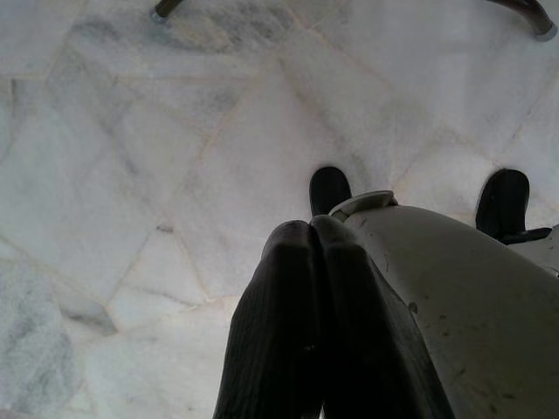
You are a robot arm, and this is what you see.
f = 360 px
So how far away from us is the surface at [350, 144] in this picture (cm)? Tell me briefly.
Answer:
Depth: 62.7 centimetres.
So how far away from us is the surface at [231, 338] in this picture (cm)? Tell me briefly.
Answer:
Depth: 6.5 centimetres.
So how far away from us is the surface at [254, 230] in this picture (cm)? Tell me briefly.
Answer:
Depth: 65.7 centimetres.
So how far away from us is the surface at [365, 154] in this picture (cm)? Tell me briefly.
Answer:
Depth: 62.8 centimetres.
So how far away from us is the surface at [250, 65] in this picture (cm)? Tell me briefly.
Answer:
Depth: 62.2 centimetres.
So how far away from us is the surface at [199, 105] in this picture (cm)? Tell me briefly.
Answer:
Depth: 63.7 centimetres.
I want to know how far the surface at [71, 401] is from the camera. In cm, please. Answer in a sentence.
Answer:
The camera is 73.6 centimetres from the surface at [71, 401].
